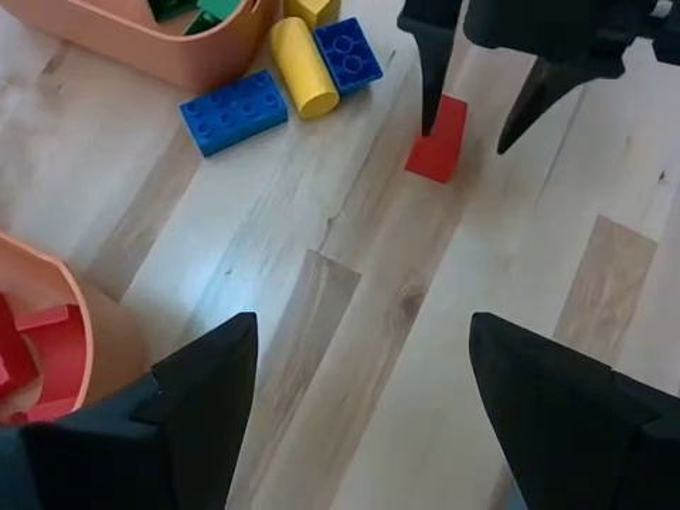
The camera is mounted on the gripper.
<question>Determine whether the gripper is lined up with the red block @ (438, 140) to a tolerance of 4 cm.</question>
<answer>nope</answer>
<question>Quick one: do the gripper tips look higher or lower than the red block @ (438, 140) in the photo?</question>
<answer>lower</answer>
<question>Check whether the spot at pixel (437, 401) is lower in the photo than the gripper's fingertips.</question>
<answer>yep</answer>
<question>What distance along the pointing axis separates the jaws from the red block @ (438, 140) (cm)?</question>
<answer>23.4 cm</answer>
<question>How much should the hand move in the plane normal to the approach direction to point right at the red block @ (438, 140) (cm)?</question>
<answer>7.1 cm to the right and 2.4 cm up</answer>
